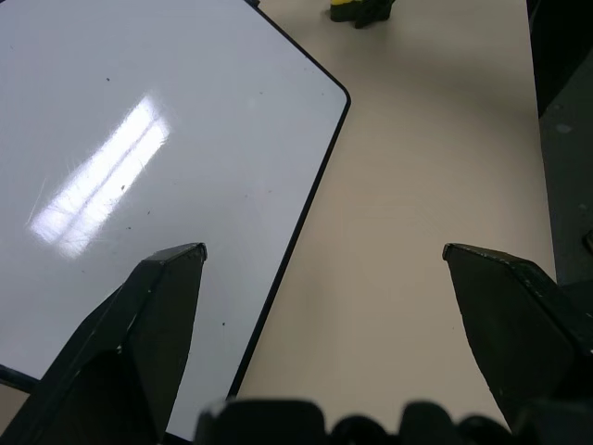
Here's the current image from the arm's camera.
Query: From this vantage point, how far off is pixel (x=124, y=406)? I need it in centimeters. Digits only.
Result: 6.2
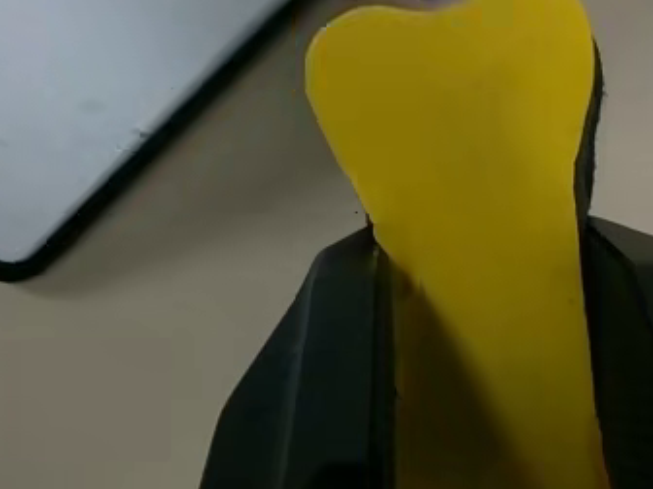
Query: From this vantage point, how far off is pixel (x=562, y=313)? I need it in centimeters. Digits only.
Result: 8.5
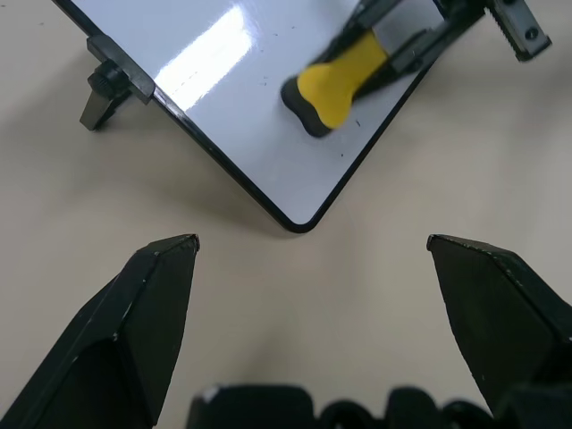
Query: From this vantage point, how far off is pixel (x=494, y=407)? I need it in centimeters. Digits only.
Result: 7.2
